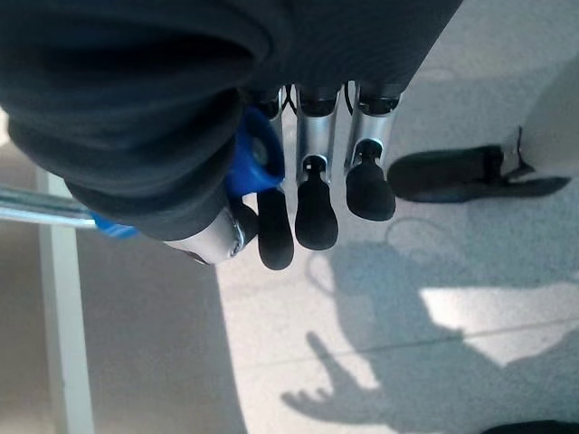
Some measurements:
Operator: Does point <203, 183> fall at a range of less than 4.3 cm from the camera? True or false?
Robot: false
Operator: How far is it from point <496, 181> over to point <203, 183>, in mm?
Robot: About 465 mm.
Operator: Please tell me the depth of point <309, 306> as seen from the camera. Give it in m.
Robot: Approximately 0.445 m.
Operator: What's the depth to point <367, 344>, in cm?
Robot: It's roughly 42.2 cm from the lens.
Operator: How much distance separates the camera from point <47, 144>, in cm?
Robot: Estimated at 5.2 cm.
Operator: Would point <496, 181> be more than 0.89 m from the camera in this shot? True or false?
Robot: false
